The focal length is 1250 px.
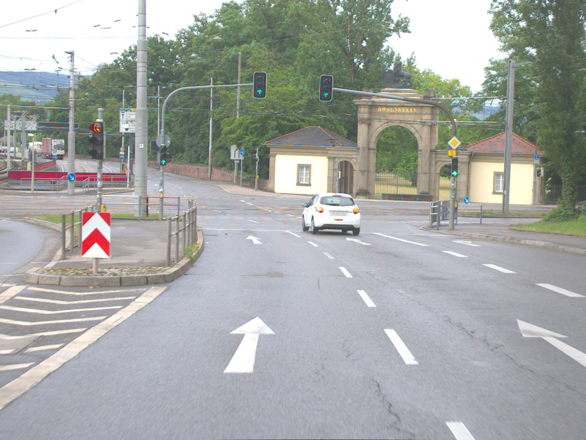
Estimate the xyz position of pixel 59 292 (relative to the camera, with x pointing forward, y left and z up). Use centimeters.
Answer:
(1941, 361, -111)

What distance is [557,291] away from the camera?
20470mm

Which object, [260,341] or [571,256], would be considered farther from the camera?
[571,256]

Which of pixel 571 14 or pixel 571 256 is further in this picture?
pixel 571 14

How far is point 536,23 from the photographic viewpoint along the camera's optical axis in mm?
57822

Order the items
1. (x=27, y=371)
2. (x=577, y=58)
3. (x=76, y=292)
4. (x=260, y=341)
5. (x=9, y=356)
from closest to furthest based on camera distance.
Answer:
1. (x=27, y=371)
2. (x=9, y=356)
3. (x=260, y=341)
4. (x=76, y=292)
5. (x=577, y=58)

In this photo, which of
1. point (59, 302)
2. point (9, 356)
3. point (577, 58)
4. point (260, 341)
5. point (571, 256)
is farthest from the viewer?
point (577, 58)

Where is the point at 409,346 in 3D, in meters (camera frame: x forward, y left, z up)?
(12.99, -1.21, -1.30)

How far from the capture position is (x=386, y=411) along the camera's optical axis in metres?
9.13

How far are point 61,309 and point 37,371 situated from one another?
6.03 metres

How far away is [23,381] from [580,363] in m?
5.17

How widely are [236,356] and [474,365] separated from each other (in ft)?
7.53

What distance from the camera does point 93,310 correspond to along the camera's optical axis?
1689cm

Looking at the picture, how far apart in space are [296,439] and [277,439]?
0.46 feet

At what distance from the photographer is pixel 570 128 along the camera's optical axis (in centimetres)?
5573

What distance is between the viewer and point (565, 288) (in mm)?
21364

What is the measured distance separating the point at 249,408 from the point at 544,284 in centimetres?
1414

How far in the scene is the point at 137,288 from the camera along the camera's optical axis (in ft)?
66.9

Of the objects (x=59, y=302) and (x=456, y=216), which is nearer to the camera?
(x=59, y=302)

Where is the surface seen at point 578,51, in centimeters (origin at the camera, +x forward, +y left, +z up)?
(5583, -1277, 748)

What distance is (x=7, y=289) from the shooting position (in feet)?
65.9

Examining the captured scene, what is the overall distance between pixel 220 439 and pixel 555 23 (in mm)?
51034

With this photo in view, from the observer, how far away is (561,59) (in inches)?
2142
